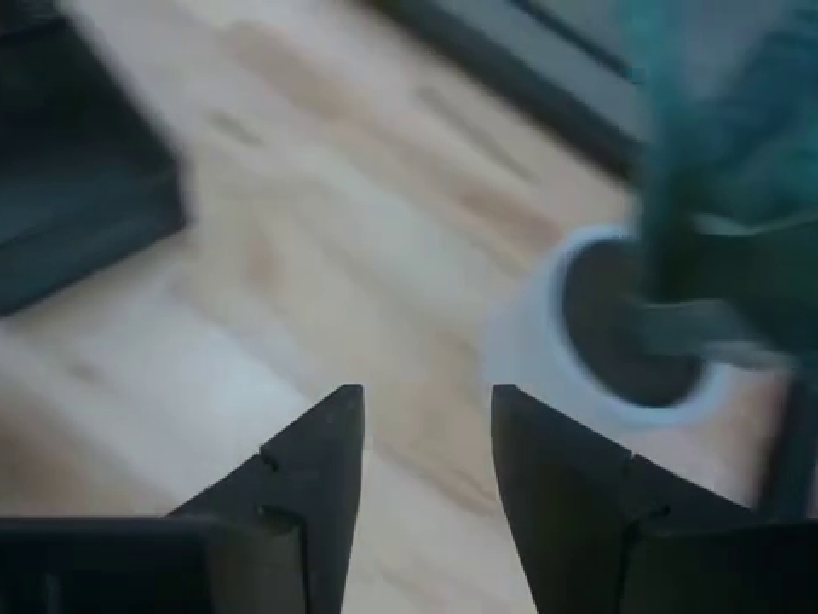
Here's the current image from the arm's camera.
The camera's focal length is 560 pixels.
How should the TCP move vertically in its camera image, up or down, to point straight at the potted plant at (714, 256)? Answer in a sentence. In my own camera frame, to point at the potted plant at (714, 256) I have to go up.
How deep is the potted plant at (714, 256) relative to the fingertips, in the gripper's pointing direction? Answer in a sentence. The forward offset of the potted plant at (714, 256) from the gripper's fingertips along the tool axis is 1.8 inches.
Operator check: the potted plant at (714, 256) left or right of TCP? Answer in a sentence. In the photo, the potted plant at (714, 256) is found to the right of the gripper.
